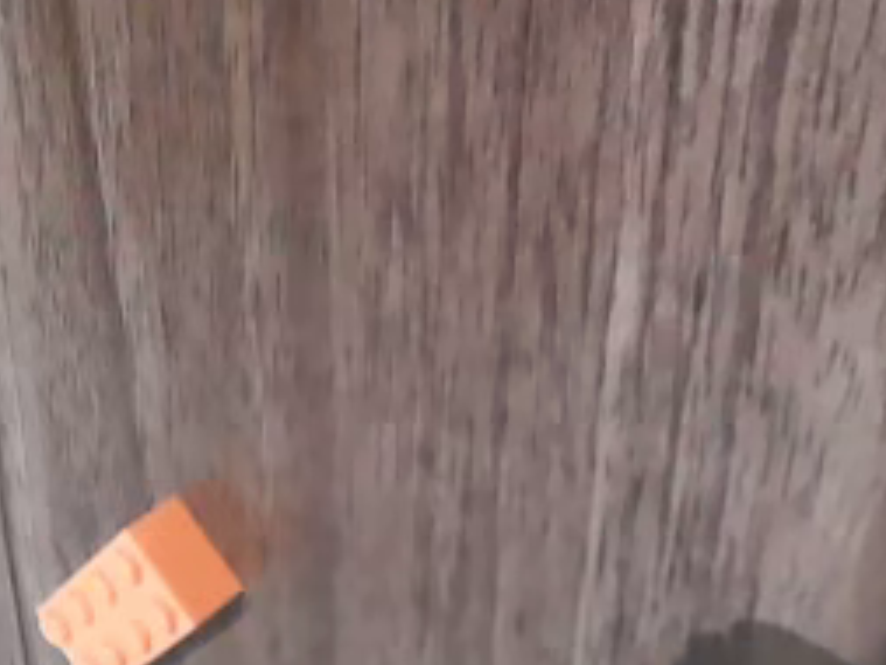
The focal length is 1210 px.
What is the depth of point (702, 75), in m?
0.109
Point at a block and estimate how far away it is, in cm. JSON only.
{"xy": [155, 579], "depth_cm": 17.1}
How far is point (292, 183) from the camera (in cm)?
14.4
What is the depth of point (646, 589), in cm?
13.4
